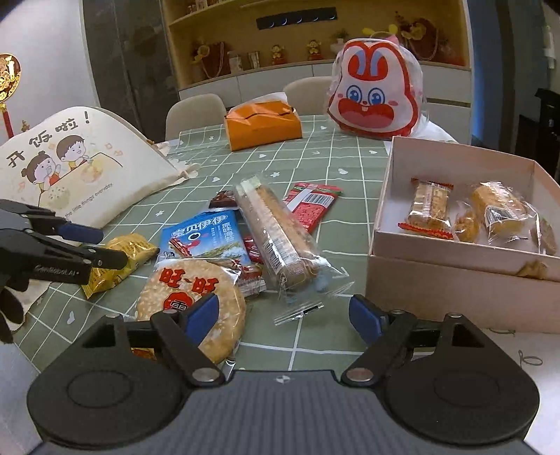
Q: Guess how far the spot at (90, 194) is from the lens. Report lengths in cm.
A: 31.5
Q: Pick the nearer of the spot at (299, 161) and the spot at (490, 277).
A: spot at (490, 277)
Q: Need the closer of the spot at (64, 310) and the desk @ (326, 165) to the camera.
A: spot at (64, 310)
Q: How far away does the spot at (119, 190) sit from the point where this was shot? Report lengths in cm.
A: 35.0
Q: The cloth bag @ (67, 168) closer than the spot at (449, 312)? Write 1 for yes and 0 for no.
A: 0
